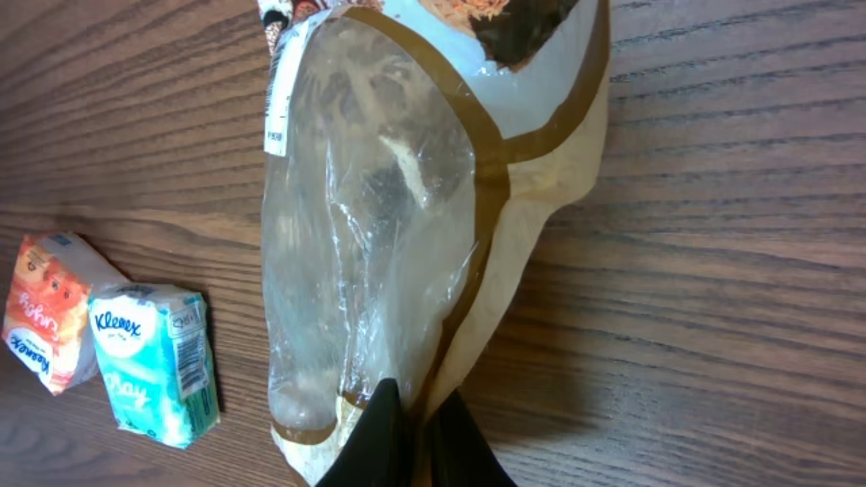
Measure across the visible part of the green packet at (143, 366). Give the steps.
Actual span ≈ 5.2 cm
Edges: (102, 372), (212, 357)
Apparent span = √((212 - 102)² + (372 - 357)²) = 111 px
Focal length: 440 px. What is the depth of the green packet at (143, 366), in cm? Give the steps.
Distance from the camera = focal length · actual span / apparent span = 440 · 5.2 / 111 = 20.6 cm
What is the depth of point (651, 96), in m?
0.131
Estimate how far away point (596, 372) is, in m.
0.158
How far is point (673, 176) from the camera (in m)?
0.134
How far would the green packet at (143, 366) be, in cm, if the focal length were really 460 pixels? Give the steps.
Distance from the camera = focal length · actual span / apparent span = 460 · 5.2 / 111 = 21.5 cm
